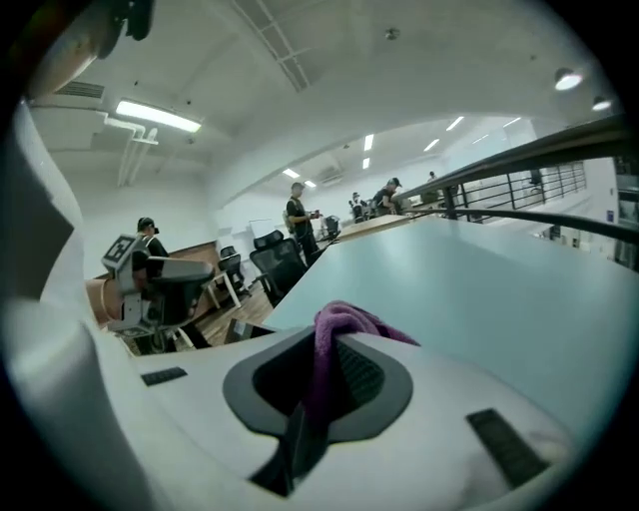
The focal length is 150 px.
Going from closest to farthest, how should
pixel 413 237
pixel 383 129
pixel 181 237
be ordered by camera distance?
pixel 413 237
pixel 383 129
pixel 181 237

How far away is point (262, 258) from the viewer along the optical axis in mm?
1472

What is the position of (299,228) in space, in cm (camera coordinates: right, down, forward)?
(-34.8, -38.3, 239.5)

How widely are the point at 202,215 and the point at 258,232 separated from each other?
165.0cm

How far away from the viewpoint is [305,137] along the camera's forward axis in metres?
2.16

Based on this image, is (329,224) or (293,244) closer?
(293,244)

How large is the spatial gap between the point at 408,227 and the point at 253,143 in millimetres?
3055

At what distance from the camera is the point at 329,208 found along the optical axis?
20.335ft

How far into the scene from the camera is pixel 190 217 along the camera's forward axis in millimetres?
2502

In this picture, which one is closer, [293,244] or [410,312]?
[410,312]

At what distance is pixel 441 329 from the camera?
6.70 inches

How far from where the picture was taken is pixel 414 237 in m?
0.66

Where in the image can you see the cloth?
(324, 332)

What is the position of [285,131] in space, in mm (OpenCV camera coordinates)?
(-621, -2114, 2183)

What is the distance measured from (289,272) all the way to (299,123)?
2487 millimetres

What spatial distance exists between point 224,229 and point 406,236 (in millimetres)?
3796

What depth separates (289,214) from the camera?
91.97 inches

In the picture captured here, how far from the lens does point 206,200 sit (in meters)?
2.90
